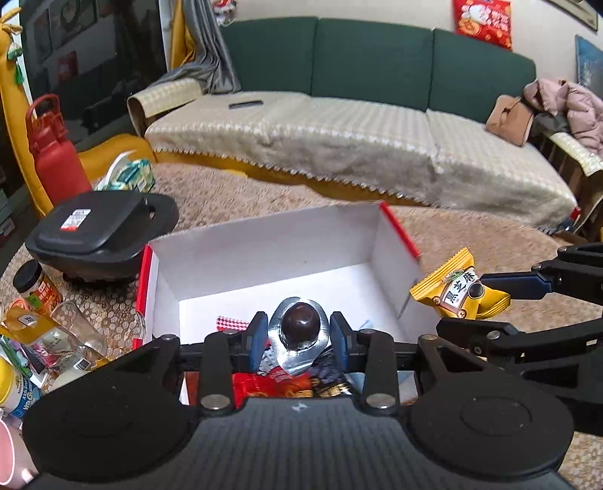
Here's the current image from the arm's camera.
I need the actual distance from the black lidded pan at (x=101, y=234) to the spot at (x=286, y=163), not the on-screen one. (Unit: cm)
82.2 centimetres
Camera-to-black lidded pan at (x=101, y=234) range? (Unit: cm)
30.6 centimetres
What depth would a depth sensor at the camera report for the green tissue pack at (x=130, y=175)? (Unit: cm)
48.5 centimetres
